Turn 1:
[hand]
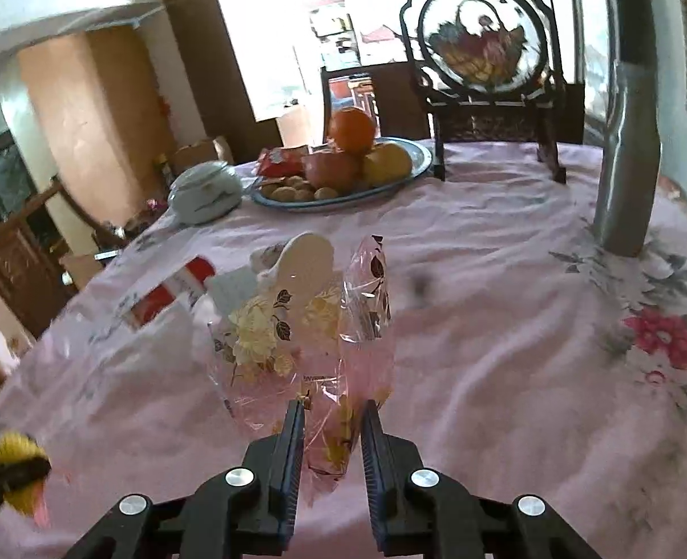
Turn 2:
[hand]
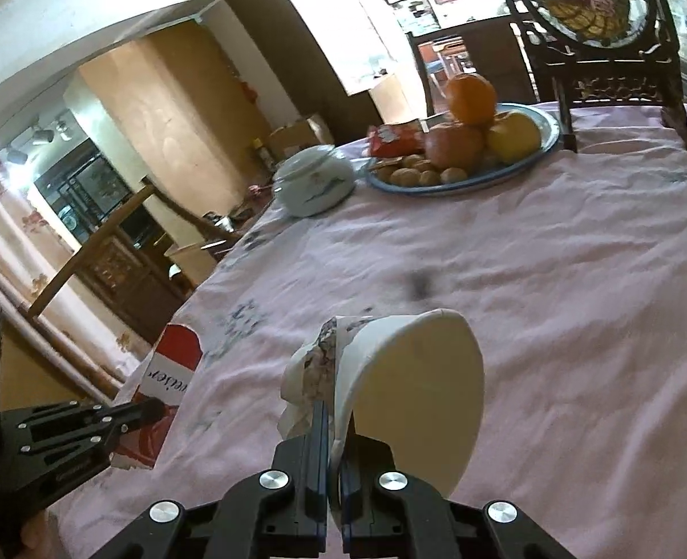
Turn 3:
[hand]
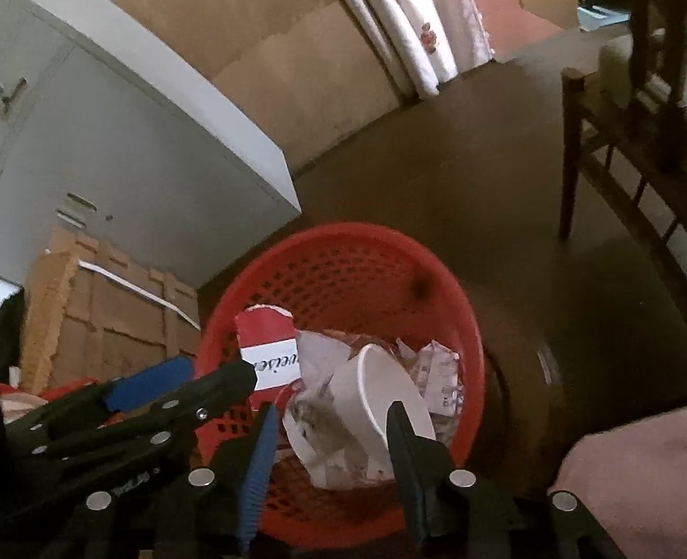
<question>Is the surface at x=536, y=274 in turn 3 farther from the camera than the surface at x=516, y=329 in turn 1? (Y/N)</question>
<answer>Y</answer>
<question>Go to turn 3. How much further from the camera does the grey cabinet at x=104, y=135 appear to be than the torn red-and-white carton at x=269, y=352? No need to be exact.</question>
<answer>Approx. 40 cm</answer>
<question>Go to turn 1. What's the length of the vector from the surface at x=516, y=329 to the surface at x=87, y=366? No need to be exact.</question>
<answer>Approx. 44 cm</answer>
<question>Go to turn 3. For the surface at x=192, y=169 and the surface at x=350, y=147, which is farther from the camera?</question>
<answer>The surface at x=350, y=147</answer>
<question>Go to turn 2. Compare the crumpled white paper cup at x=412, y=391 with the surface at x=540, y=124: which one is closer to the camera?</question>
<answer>The crumpled white paper cup at x=412, y=391</answer>
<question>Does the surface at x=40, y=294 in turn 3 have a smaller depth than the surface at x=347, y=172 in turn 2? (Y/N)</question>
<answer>N</answer>
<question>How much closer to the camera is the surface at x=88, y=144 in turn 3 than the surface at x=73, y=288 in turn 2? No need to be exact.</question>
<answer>70 cm</answer>
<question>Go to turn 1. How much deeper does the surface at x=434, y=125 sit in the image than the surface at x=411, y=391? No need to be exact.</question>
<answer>Approx. 29 cm</answer>
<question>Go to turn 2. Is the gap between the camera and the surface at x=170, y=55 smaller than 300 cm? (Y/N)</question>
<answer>Y</answer>
